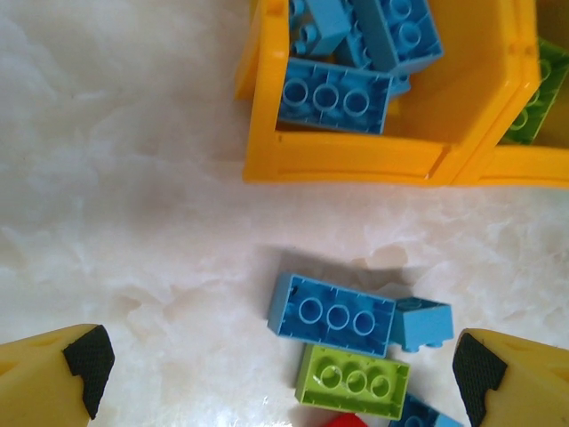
- Estimate the left/right move needed to align the gripper with the blue lego at (421,320).
a. left 76 millimetres b. right 76 millimetres
- b
- Estimate the left/right move needed to align the gripper with the small blue brick at (402,40).
a. left 64 millimetres b. right 64 millimetres
- b
- Estimate the left/right move needed to align the gripper with the larger blue brick at (315,311).
- right 18 millimetres
- Determine if the end effector, advanced 100 millimetres along its pointing direction, would still be short of the blue lego at (421,320).
a. No b. Yes
- a
